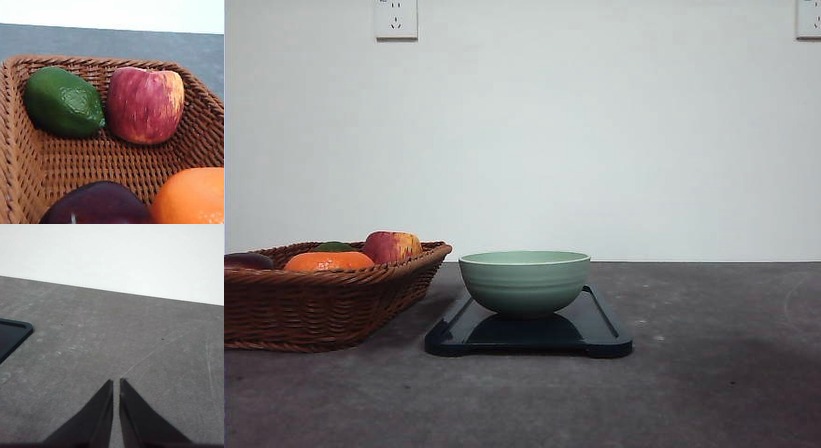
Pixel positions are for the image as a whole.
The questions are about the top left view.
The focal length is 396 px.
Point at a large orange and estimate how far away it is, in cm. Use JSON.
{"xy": [220, 222], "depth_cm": 21.6}
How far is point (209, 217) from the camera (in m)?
0.219
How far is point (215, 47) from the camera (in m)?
0.706
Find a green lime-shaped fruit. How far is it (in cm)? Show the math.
Location: (64, 101)
Edge pixels: (25, 85), (104, 124)
Size in the image = √((104 - 25)² + (124 - 85)²) = 88 px
Actual size ≈ 8.2 cm
Depth = focal length × actual size / size in the image = 396 × 8.2 / 88 = 36.9 cm
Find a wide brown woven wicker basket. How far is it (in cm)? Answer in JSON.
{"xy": [11, 196], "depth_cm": 21.8}
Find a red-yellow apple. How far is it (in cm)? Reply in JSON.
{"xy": [146, 104], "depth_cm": 33.8}
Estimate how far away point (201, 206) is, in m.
0.224
